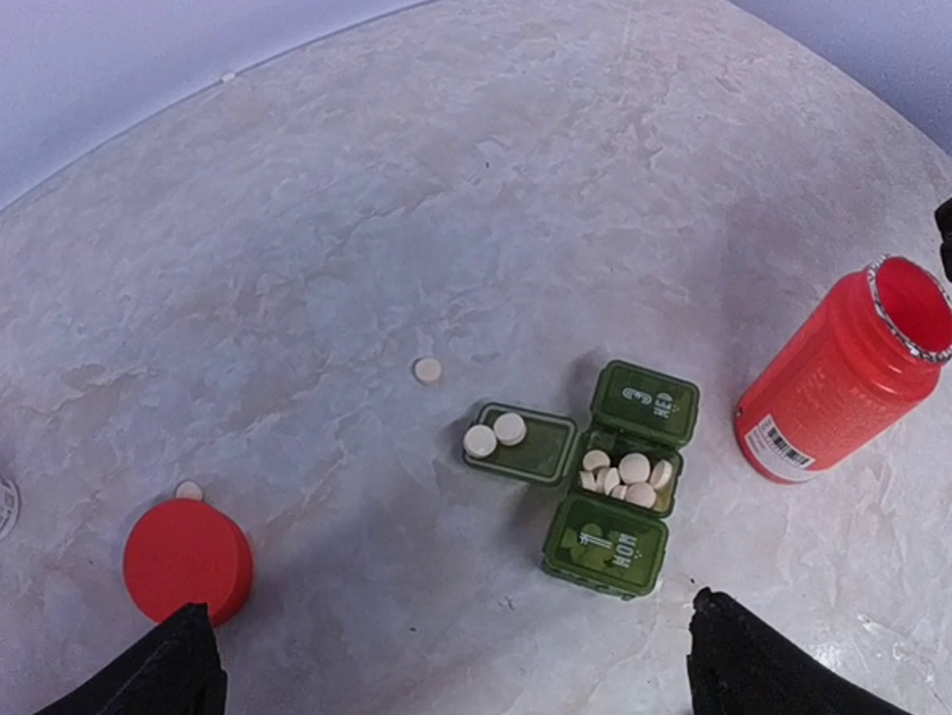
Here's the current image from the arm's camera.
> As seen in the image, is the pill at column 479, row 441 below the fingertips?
No.
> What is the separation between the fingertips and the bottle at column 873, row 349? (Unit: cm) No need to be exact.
15 cm.
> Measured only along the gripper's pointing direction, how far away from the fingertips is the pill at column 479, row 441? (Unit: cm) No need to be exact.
11 cm.
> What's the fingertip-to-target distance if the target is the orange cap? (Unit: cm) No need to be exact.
14 cm.
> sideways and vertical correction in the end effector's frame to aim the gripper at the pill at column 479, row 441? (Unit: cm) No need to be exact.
1 cm right; 3 cm down.
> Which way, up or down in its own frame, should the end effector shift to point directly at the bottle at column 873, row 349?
Up.
